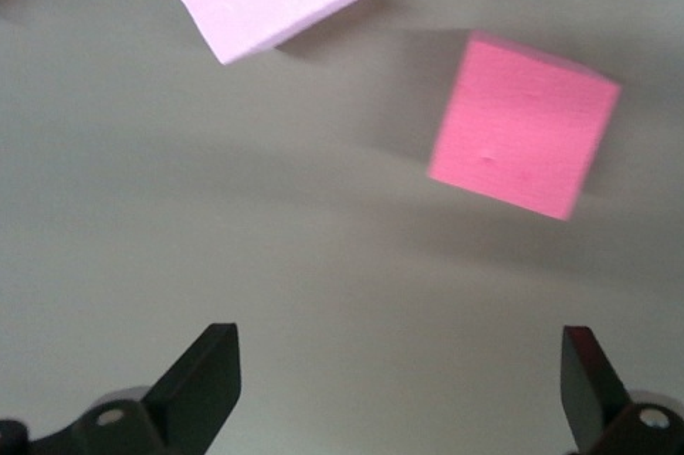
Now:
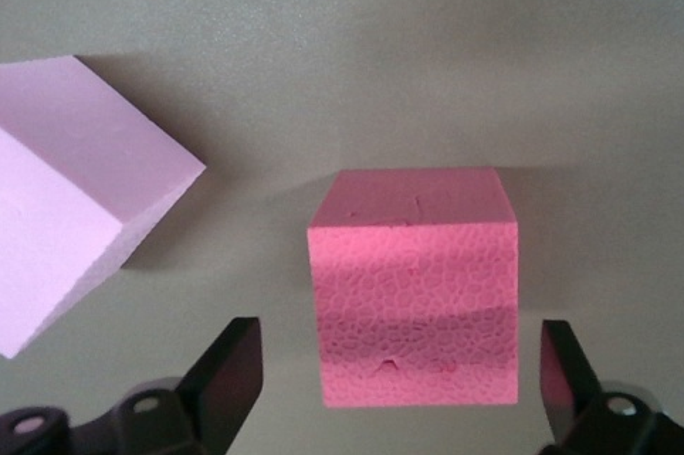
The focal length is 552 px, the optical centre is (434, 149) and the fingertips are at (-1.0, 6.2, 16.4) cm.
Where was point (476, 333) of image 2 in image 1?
[557, 158]
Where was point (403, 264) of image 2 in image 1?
[529, 90]
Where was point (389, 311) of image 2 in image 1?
[505, 120]
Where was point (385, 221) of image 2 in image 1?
[524, 56]
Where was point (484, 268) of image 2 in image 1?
[585, 112]
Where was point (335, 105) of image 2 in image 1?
out of view
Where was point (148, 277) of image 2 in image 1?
[292, 62]
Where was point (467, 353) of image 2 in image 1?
[545, 171]
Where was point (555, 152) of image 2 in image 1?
[637, 71]
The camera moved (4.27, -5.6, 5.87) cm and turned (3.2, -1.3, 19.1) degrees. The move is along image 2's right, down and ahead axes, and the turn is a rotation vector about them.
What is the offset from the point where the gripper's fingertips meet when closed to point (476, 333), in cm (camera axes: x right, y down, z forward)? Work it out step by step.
In image 1: (557, 158)
Lens distortion: small
With the camera's turn undone = (557, 158) rotated by (-3.2, 1.3, -19.1) degrees = (571, 145)
Shift in y = 145 − 333 = -188 px
Pixels from centre = 145 − 149 = -4 px
Depth = (focal length × move down − pixels from centre × move ahead) ÷ shift = (552 × (-5.6) − (-4) × 5.87) ÷ (-188) = (-3091.2 − (-23.48)) ÷ (-188) = -3067.72 ÷ (-188) = 16.3 cm
Right of the camera = (x − centre x) × depth ÷ focal length = (476 − 434) × 16.3 ÷ 552 = 1.2 cm
Down from the camera = (y − centre y) × depth ÷ focal length = (333 − 149) × 16.3 ÷ 552 = 5.4 cm
Offset = (right, down, depth) − fingertips = (1.2, 5.4, 16.3) − (-1.0, 6.2, 16.4) = (2.2, -0.8, -0.1) cm
Between the fingers? maybe
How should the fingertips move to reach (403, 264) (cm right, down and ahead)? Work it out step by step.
In image 1: (529, 90)
Lens distortion: small
With the camera's turn undone = (529, 90) rotated by (-3.2, 1.3, -19.1) degrees = (522, 91)
Shift in y = 91 − 264 = -173 px
Pixels from centre = 91 − 149 = -58 px
Depth = (focal length × move down − pixels from centre × move ahead) ÷ shift = (552 × (-5.6) − (-58) × 5.87) ÷ (-173) = (-3091.2 − (-340.46)) ÷ (-173) = -2750.74 ÷ (-173) = 15.9 cm
Right of the camera = (x − centre x) × depth ÷ focal length = (403 − 434) × 15.9 ÷ 552 = -0.9 cm
Down from the camera = (y − centre y) × depth ÷ focal length = (264 − 149) × 15.9 ÷ 552 = 3.3 cm
Offset = (right, down, depth) − fingertips = (-0.9, 3.3, 15.9) − (-1.0, 6.2, 16.4) = (0.1, -2.9, -0.5) cm
Between the fingers? no
